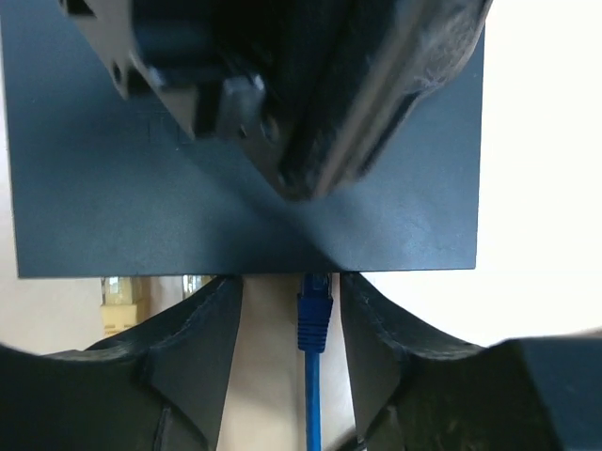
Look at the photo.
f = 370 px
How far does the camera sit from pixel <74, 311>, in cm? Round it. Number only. 15
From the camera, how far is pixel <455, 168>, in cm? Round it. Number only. 13
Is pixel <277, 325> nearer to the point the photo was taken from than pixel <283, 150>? No.
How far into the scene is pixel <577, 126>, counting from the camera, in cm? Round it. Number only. 16
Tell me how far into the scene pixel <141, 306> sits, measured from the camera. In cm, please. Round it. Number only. 14
